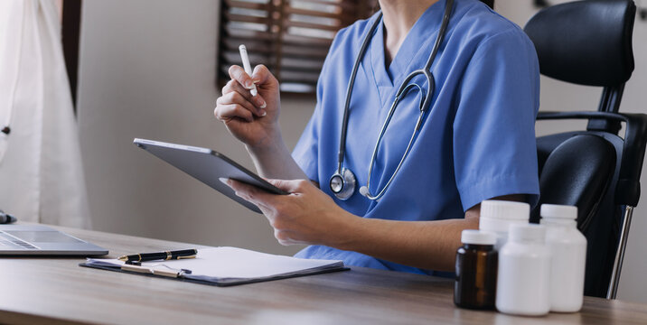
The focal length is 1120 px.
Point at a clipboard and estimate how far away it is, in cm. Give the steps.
Position in the image: (225, 266)
Opposite edges: (84, 266), (347, 269)
Apparent size = √((347 - 84)² + (269 - 266)²) = 263 px
Actual size ≈ 30.1 cm
Distance = focal length × actual size / apparent size = 1120 × 30.1 / 263 = 128.2 cm
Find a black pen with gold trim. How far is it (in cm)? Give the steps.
Position in the image: (160, 255)
Opposite edges: (117, 258), (197, 253)
Apparent size = √((197 - 117)² + (258 - 253)²) = 80 px
Actual size ≈ 9.4 cm
Distance = focal length × actual size / apparent size = 1120 × 9.4 / 80 = 131.6 cm
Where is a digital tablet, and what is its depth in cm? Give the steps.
Position in the image: (207, 167)
Opposite edges: (135, 140), (283, 194)
Apparent size = √((283 - 135)² + (194 - 140)²) = 158 px
Actual size ≈ 17.9 cm
Distance = focal length × actual size / apparent size = 1120 × 17.9 / 158 = 126.9 cm
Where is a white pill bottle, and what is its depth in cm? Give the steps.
Position in the image: (565, 256)
Opposite edges: (559, 205), (570, 311)
Apparent size = √((570 - 559)² + (311 - 205)²) = 107 px
Actual size ≈ 10.9 cm
Distance = focal length × actual size / apparent size = 1120 × 10.9 / 107 = 114.1 cm
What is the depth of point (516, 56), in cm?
138.8
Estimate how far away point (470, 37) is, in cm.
142.0
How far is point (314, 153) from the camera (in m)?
1.68
